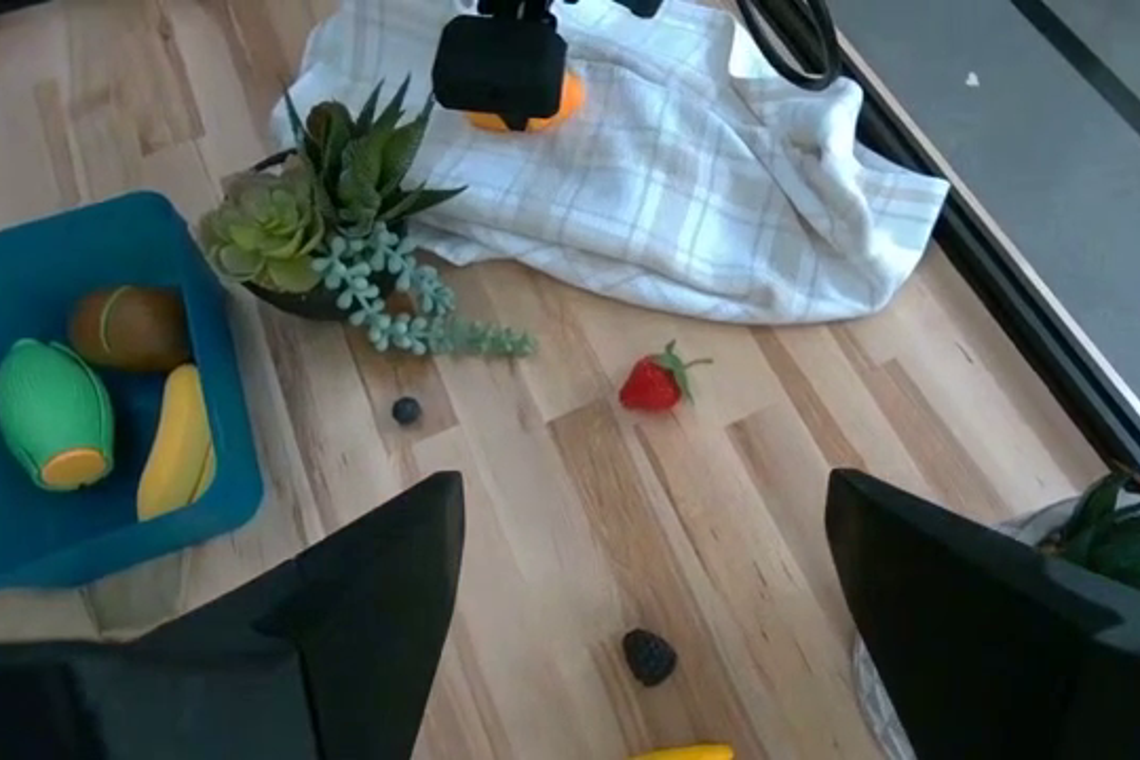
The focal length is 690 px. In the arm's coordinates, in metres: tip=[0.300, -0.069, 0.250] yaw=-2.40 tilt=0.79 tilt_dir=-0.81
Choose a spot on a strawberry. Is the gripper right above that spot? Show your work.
Strawberry: pixel (651, 381)
Going straight down, the gripper lands at: (623, 637)
Error right in the picture ≈ 0.018 m
Error up in the picture ≈ 0.130 m
Picture right, in the arm's axes = (cos(yaw), sin(yaw)) = (cos(-2.40), sin(-2.40)) = (-0.737, -0.675)
Picture up, in the arm's axes = (-sin(yaw), cos(yaw)) = (0.675, -0.737)
Move = error right * picture right + error up * picture up = 0.018 * (-0.737, -0.675) + 0.130 * (0.675, -0.737) = (0.074, -0.108) m
Goal = tip + move = (0.300, -0.069) + (0.074, -0.108) = (0.374, -0.177) m
Length of the move = sqrt(0.074^2 + (-0.108)^2) = 0.131 m
Lined up (within 0.02 m)? 0.131 >= 0.02, so no
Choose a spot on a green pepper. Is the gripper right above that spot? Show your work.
Green pepper: pixel (55, 412)
Going straight down, the gripper lands at: (623, 637)
Error right in the picture ≈ -0.286 m
Error up in the picture ≈ 0.102 m
Picture right, in the arm's axes = (cos(yaw), sin(yaw)) = (cos(-2.40), sin(-2.40)) = (-0.737, -0.675)
Picture up, in the arm's axes = (-sin(yaw), cos(yaw)) = (0.675, -0.737)
Move = error right * picture right + error up * picture up = -0.286 * (-0.737, -0.675) + 0.102 * (0.675, -0.737) = (0.280, 0.118) m
Goal = tip + move = (0.300, -0.069) + (0.280, 0.118) = (0.580, 0.049) m
Length of the move = sqrt(0.280^2 + 0.118^2) = 0.304 m
Lined up (within 0.02 m)? 0.304 >= 0.02, so no
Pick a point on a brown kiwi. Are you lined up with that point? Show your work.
Brown kiwi: pixel (129, 324)
Going straight down, the gripper lands at: (623, 637)
Error right in the picture ≈ -0.258 m
Error up in the picture ≈ 0.149 m
Picture right, in the arm's axes = (cos(yaw), sin(yaw)) = (cos(-2.40), sin(-2.40)) = (-0.737, -0.675)
Picture up, in the arm's axes = (-sin(yaw), cos(yaw)) = (0.675, -0.737)
Move = error right * picture right + error up * picture up = -0.258 * (-0.737, -0.675) + 0.149 * (0.675, -0.737) = (0.291, 0.064) m
Goal = tip + move = (0.300, -0.069) + (0.291, 0.064) = (0.591, -0.005) m
Length of the move = sqrt(0.291^2 + 0.064^2) = 0.298 m
Lined up (within 0.02 m)? 0.298 >= 0.02, so no
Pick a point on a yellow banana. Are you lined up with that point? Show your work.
Yellow banana: pixel (178, 442)
Going straight down, the gripper lands at: (623, 637)
Error right in the picture ≈ -0.228 m
Error up in the picture ≈ 0.091 m
Picture right, in the arm's axes = (cos(yaw), sin(yaw)) = (cos(-2.40), sin(-2.40)) = (-0.737, -0.675)
Picture up, in the arm's axes = (-sin(yaw), cos(yaw)) = (0.675, -0.737)
Move = error right * picture right + error up * picture up = -0.228 * (-0.737, -0.675) + 0.091 * (0.675, -0.737) = (0.229, 0.087) m
Goal = tip + move = (0.300, -0.069) + (0.229, 0.087) = (0.529, 0.018) m
Length of the move = sqrt(0.229^2 + 0.087^2) = 0.245 m
Lined up (within 0.02 m)? 0.245 >= 0.02, so no
